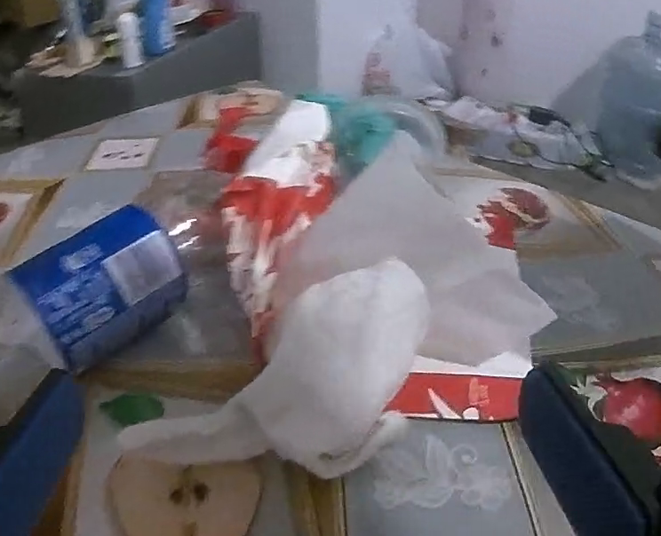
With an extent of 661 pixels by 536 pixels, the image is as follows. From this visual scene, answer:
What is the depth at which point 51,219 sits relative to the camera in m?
0.370

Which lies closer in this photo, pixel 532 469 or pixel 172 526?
pixel 172 526

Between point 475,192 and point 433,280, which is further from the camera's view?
point 475,192

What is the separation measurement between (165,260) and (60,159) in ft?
0.898

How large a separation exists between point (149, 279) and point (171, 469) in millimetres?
88

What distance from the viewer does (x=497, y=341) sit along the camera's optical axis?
24.6 centimetres

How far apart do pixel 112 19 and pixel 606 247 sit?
110.9cm

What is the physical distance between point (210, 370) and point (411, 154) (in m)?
0.142

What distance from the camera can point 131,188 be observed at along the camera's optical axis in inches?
15.94

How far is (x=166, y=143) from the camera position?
1.533ft

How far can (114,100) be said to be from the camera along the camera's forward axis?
0.927 m

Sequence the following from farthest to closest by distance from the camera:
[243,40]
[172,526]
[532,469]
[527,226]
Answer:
[243,40] → [527,226] → [532,469] → [172,526]

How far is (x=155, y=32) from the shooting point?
95.5 cm

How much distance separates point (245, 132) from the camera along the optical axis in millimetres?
481

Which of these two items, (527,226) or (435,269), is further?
(527,226)

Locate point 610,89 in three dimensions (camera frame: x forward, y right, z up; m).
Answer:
(1.353, 0.809, 0.493)

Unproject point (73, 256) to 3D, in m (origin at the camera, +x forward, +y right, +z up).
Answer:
(0.230, -0.117, 0.004)

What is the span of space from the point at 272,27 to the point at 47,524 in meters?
1.432

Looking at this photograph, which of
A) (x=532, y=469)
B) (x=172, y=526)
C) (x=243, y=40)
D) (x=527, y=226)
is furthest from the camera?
(x=243, y=40)

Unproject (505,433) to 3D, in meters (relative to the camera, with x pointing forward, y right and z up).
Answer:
(0.231, 0.079, -0.076)

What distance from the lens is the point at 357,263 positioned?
0.226 metres

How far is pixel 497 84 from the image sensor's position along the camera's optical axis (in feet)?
5.131
